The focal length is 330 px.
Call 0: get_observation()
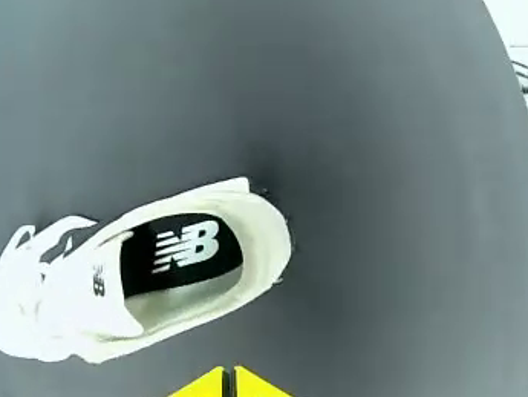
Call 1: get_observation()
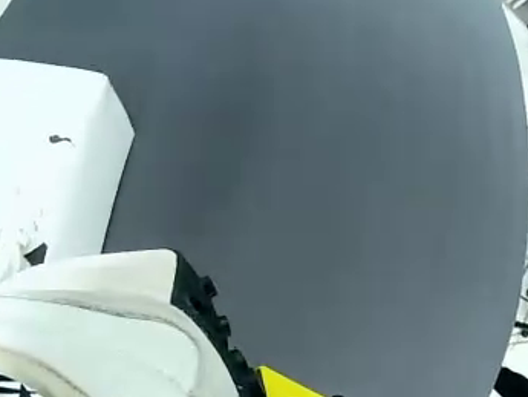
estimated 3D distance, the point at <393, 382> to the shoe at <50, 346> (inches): 17.7
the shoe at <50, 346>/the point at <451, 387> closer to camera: shoe at <50, 346>
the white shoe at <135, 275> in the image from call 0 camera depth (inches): 8.7
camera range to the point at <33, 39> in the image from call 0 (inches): 10.0
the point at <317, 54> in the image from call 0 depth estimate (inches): 10.8
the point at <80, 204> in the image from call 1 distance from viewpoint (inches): 9.1
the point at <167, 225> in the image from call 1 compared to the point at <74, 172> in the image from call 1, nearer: point at <74, 172> in the image from call 1
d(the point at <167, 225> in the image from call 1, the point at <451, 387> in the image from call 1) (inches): 19.6
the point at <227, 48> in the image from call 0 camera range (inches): 10.6
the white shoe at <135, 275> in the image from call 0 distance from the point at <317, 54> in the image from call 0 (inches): 9.6
